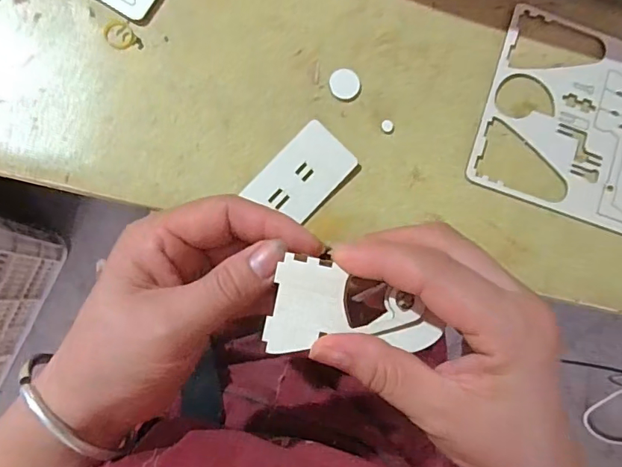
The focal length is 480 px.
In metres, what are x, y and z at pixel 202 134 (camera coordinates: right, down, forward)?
(-0.076, -0.068, 0.347)

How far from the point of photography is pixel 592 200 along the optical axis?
369mm

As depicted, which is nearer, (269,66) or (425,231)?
(425,231)

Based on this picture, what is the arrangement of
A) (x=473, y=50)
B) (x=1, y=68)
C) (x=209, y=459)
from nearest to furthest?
(x=209, y=459) → (x=1, y=68) → (x=473, y=50)

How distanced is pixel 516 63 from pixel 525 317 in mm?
261

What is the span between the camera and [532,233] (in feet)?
1.180

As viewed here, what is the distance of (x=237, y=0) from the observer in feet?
1.201

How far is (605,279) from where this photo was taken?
1.194 feet

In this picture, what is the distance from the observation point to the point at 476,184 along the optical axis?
362 millimetres

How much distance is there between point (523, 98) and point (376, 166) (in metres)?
0.126

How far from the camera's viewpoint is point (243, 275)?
0.222 m

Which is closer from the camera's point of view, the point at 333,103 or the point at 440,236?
the point at 440,236

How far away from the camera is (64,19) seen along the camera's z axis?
350mm

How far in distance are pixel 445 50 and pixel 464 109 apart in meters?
0.047

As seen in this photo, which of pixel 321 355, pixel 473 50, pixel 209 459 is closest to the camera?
pixel 321 355

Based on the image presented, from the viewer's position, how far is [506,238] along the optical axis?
14.03 inches

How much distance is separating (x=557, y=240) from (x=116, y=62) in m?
0.344

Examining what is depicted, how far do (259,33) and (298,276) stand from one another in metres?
0.218

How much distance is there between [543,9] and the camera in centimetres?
38.8

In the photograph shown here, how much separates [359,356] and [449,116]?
0.228 metres

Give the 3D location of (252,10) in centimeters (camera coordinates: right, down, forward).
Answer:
(-4.3, -15.9, 36.6)

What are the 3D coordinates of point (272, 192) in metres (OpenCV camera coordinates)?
(-0.027, -0.027, 0.341)

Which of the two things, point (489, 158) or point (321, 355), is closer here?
point (321, 355)
